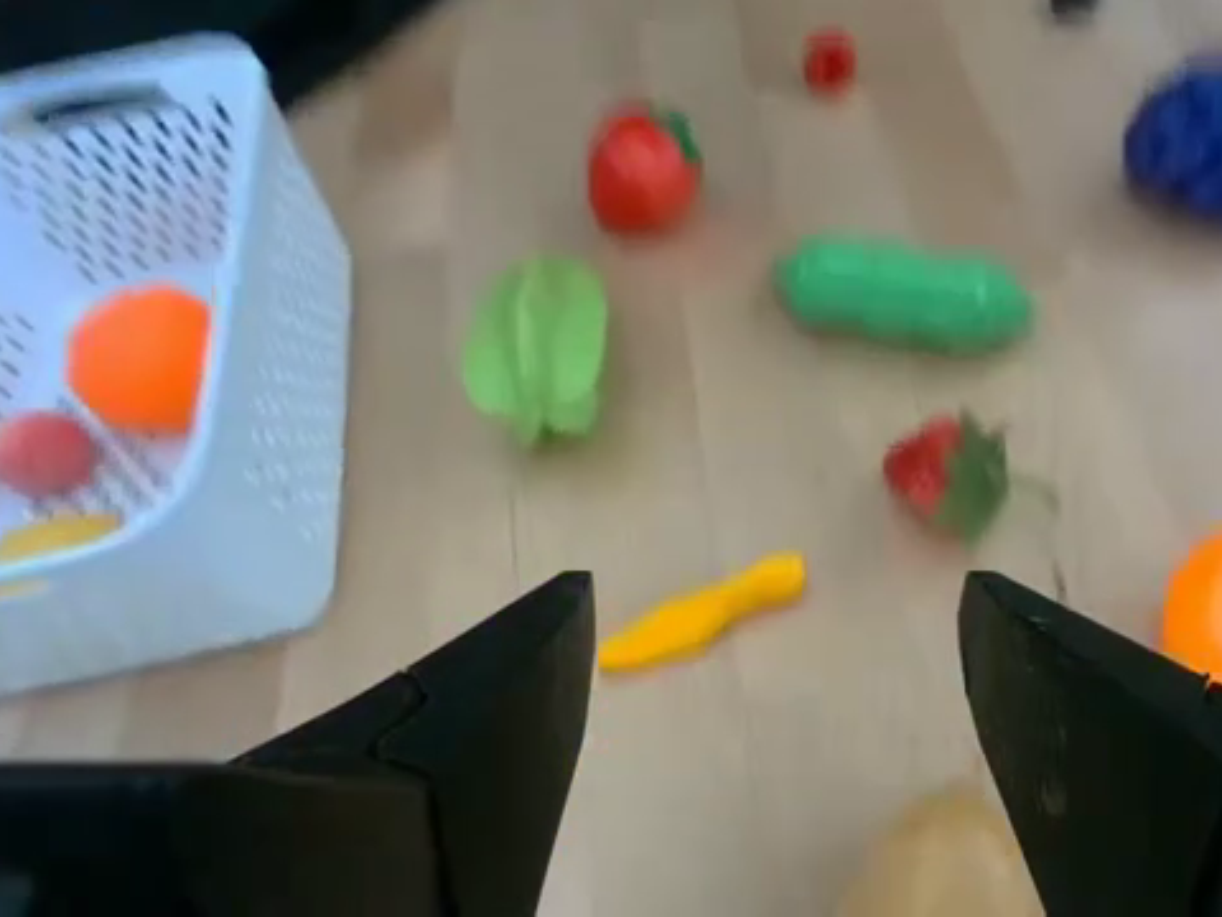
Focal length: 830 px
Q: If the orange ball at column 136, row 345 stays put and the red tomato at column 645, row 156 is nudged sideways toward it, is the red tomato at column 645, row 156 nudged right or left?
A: left
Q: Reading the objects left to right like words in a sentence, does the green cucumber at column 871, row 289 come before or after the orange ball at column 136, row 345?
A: after
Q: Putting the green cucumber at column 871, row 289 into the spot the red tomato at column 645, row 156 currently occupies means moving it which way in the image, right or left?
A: left
